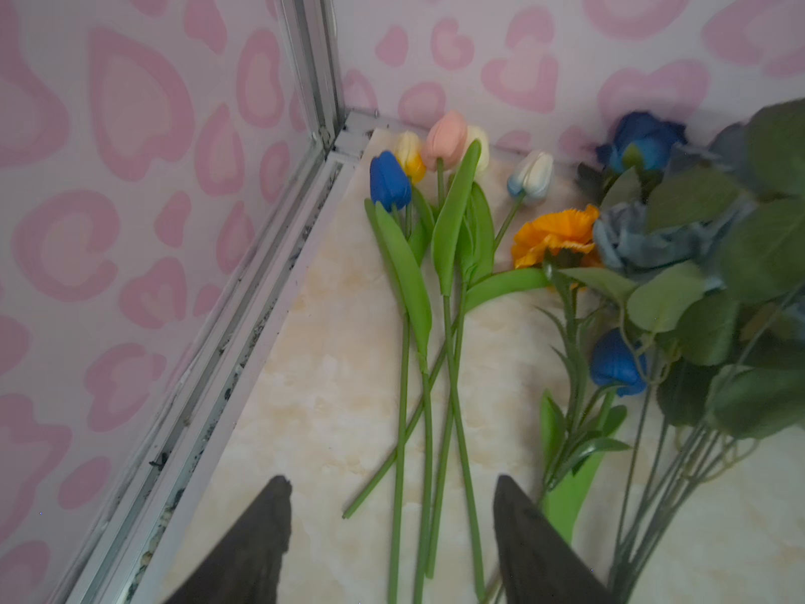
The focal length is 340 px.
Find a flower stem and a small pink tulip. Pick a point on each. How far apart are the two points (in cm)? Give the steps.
Flower stem: pixel (517, 202), depth ≈ 28.6 cm
Small pink tulip: pixel (444, 145), depth ≈ 27.2 cm
Difference in the image plane ≈ 7.6 cm
Depth difference = 28.6 - 27.2 = 1.4 cm
Straight-line distance = √(difference in the image plane² + depth difference²) = √(7.6² + 1.4²) = 7.7 cm
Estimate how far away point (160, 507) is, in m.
0.244
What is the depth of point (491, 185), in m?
0.315
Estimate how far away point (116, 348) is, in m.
0.233
